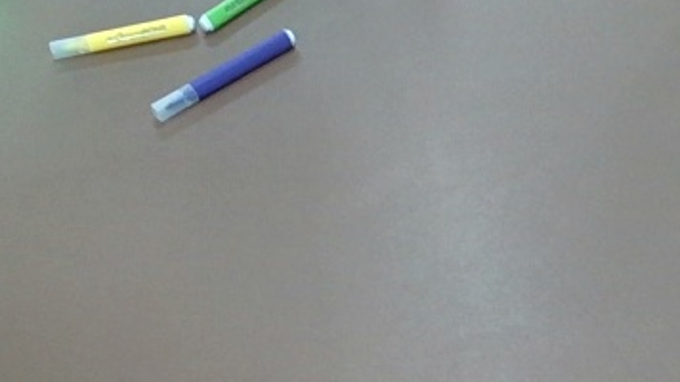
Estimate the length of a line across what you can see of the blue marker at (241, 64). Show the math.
Physical span: about 13.0 cm
Edge pixels: (155, 114), (293, 35)
Span in pixels = sqrt((293 - 155)^2 + (114 - 35)^2) = 159 px
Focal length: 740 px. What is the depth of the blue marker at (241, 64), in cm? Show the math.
Distance = focal length * physical span / span in pixels = 740 * 13.0 / 159 = 60.5 cm
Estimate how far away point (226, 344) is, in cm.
42.6
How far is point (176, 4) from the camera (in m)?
0.692
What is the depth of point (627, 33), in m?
0.559
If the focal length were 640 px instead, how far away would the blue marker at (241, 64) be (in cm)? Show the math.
Distance = focal length * physical span / span in pixels = 640 * 13.0 / 159 = 52.3 cm
